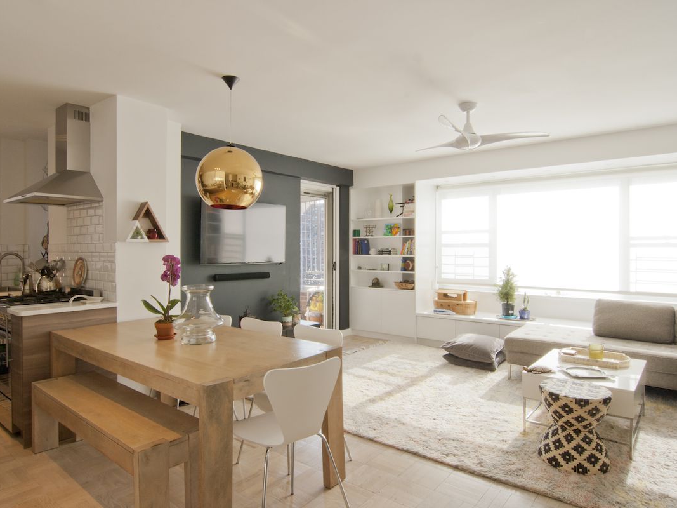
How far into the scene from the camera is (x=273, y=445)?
1992 mm

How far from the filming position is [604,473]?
2621 millimetres

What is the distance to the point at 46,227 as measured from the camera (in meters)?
4.81

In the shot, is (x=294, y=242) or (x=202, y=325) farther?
(x=294, y=242)

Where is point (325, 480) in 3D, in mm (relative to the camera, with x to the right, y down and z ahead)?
(-77, 1275, 2456)

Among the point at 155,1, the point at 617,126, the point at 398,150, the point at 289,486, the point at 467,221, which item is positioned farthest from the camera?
the point at 467,221

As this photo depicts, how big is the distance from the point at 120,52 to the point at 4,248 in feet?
10.6

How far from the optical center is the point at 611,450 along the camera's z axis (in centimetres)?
293

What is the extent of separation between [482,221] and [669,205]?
2082 millimetres

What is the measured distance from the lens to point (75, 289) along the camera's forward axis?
359 cm

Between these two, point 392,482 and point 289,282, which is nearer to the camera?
point 392,482

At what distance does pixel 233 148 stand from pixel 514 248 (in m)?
4.83

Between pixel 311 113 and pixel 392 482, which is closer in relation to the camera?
pixel 392 482

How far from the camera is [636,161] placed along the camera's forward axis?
15.9 feet

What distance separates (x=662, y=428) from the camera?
3.30 m

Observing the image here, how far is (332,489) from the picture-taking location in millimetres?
2428

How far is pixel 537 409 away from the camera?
3582 mm

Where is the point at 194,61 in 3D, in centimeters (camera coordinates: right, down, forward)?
(-91, -121, 271)

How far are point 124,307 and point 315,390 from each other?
208 cm

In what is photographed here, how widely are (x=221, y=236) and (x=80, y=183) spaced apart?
1579 millimetres

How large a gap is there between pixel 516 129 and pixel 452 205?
216 cm

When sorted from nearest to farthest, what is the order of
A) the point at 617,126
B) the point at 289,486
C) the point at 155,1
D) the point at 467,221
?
1. the point at 155,1
2. the point at 289,486
3. the point at 617,126
4. the point at 467,221

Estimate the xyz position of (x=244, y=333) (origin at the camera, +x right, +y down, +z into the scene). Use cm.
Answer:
(-63, 53, 291)
